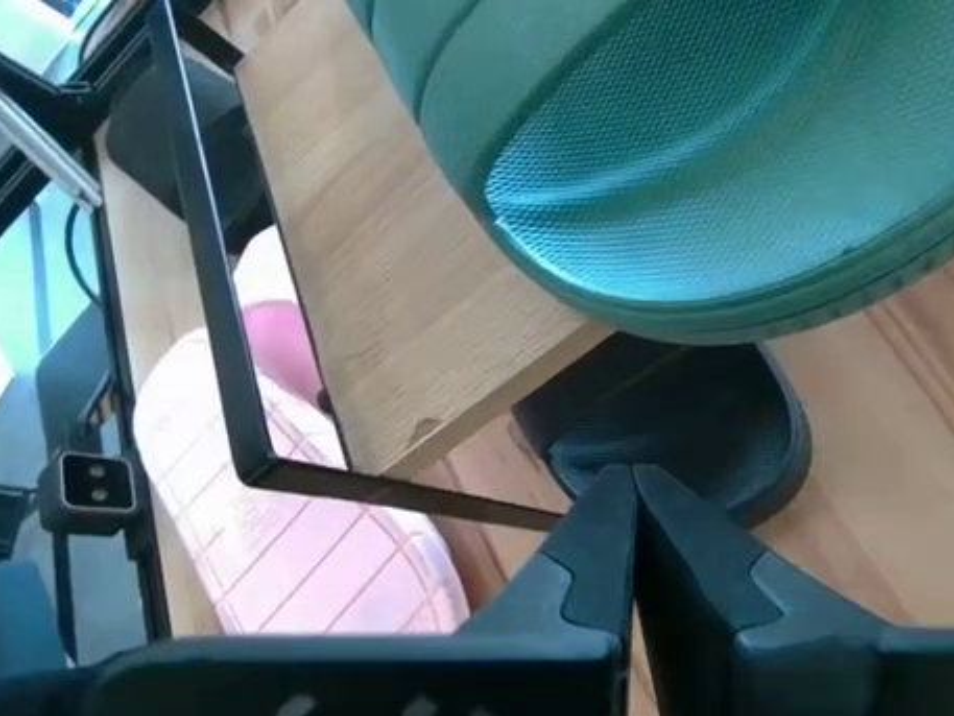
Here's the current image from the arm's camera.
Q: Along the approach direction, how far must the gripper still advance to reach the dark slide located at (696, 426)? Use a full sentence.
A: Depth-wise, along the approach, the dark slide located at (696, 426) lies in front of the fingers by 5 in.
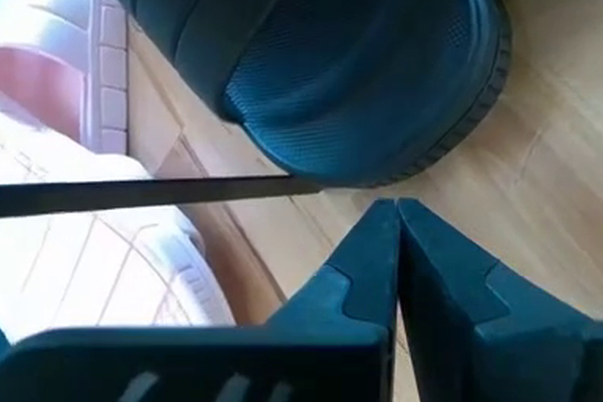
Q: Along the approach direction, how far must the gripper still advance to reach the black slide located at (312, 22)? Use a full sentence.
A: Depth-wise, along the approach, the black slide located at (312, 22) lies in front of the fingers by 3 in.
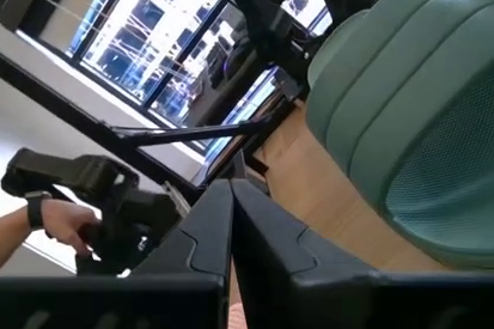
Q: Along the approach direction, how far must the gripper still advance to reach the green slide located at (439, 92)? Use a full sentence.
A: Depth-wise, along the approach, the green slide located at (439, 92) lies in front of the fingers by 2 in.
